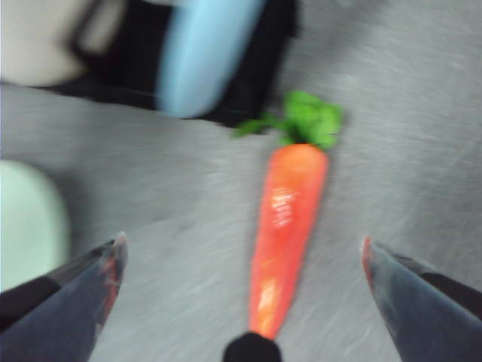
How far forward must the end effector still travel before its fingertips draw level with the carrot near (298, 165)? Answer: Still 10.8 centimeters.
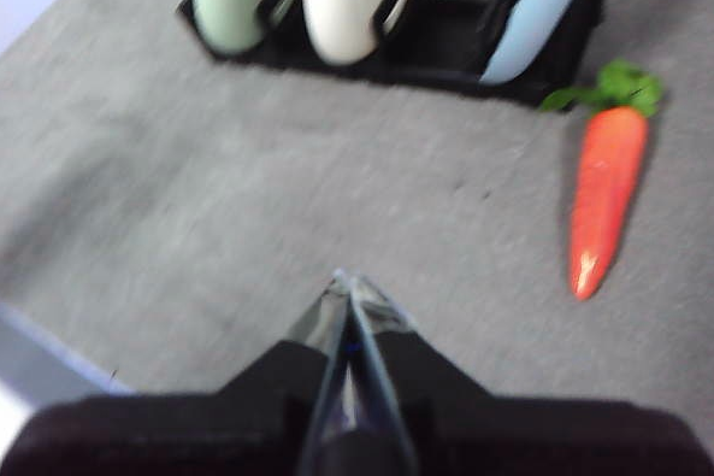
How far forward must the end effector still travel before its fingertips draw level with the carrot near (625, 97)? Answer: Still 28.3 centimeters.
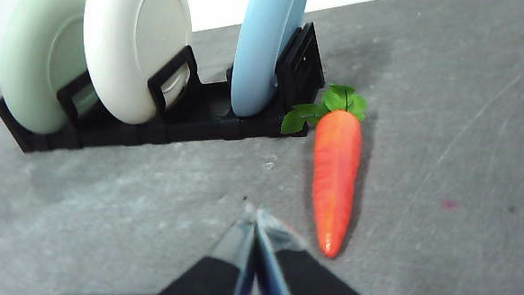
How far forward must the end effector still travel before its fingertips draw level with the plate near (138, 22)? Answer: Still 30.5 centimeters.
